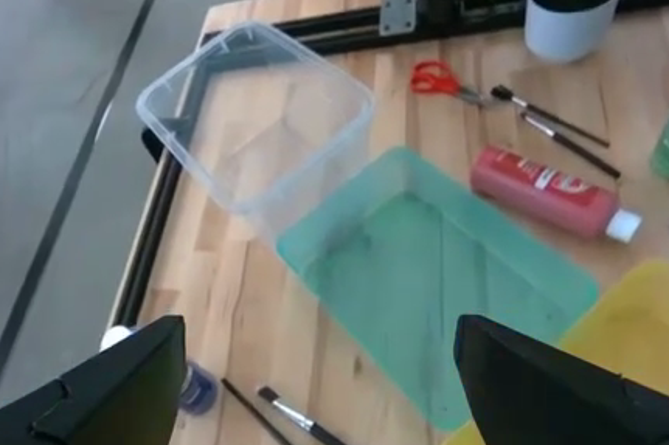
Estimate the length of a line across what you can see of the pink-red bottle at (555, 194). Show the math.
Actual size ≈ 4.9 cm
Edges: (546, 221), (564, 174)
Size in pixels = √((564 - 546)² + (221 - 174)²) = 50 px
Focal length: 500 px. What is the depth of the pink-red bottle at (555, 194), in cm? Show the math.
Depth = focal length × actual size / size in pixels = 500 × 4.9 / 50 = 49.0 cm
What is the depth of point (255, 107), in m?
0.75
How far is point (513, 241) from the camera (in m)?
0.50
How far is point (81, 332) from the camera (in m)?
1.75
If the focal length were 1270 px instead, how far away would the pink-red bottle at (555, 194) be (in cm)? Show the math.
Depth = focal length × actual size / size in pixels = 1270 × 4.9 / 50 = 124.5 cm
